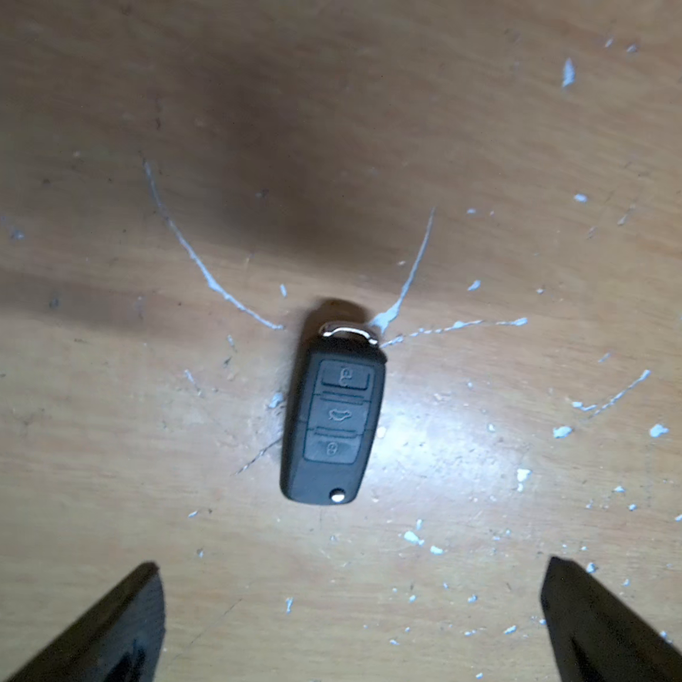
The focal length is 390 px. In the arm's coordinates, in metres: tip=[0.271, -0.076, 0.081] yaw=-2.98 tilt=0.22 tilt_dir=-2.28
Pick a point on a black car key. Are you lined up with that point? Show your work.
Black car key: pixel (336, 395)
Spot straight below the gripper: (323, 449)
Error right in the picture ≈ 0.005 m
Error up in the picture ≈ 0.020 m
Picture right, in the arm's axes = (cos(yaw), sin(yaw)) = (cos(-2.98), sin(-2.98)) = (-0.987, -0.161)
Picture up, in the arm's axes = (-sin(yaw), cos(yaw)) = (0.161, -0.987)
Move = error right × picture right + error up × picture up = 0.005 × (-0.987, -0.161) + 0.020 × (0.161, -0.987) = (-0.002, -0.021) m
Target = tip + move = (0.271, -0.076) + (-0.002, -0.021) = (0.269, -0.097) m
Length of the move = √((-0.002)² + (-0.021)²) = 0.021 m
Lined up (within 0.02 m)? 0.021 ≥ 0.02, so no
